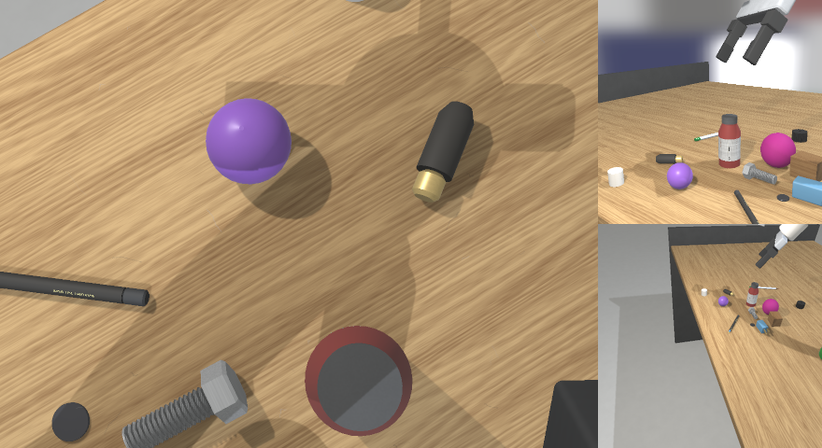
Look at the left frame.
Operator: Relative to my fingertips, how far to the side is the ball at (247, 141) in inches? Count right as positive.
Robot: -0.9
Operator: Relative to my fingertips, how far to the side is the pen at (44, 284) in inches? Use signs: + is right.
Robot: -5.2
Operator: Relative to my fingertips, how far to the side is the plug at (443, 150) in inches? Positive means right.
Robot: +2.9
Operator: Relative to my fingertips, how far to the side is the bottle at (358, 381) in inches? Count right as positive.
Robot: +0.9
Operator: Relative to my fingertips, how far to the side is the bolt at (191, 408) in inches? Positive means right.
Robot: -2.0
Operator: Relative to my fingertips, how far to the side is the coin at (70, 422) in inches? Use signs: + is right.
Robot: -4.6
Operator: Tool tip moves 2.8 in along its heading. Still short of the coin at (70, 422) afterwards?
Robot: yes
